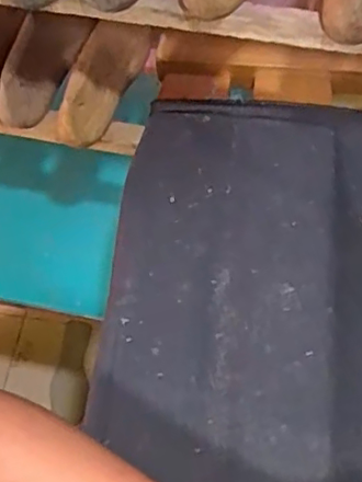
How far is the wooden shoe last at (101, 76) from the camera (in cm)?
75.9
